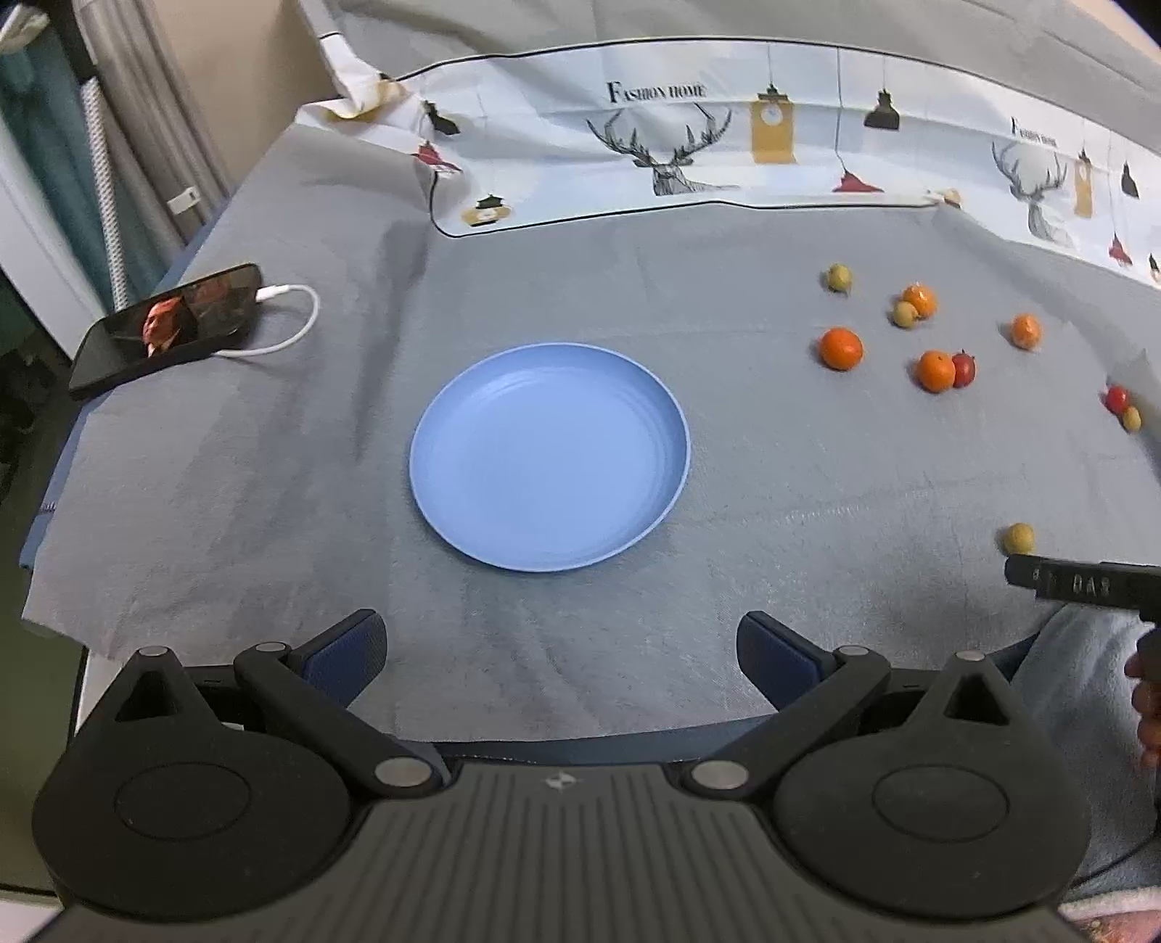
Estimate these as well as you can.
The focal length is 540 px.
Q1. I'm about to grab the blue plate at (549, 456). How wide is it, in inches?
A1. I'd say 7.7 inches.

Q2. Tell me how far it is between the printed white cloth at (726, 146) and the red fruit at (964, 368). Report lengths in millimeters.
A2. About 421 millimeters.

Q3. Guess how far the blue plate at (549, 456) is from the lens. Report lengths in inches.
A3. I'd estimate 15.3 inches.

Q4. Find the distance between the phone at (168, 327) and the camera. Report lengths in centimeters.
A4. Somewhere near 27.1 centimeters.

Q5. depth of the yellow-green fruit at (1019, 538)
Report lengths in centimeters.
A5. It's about 29.9 centimeters away.

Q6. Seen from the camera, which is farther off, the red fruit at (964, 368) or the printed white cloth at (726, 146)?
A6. That would be the printed white cloth.

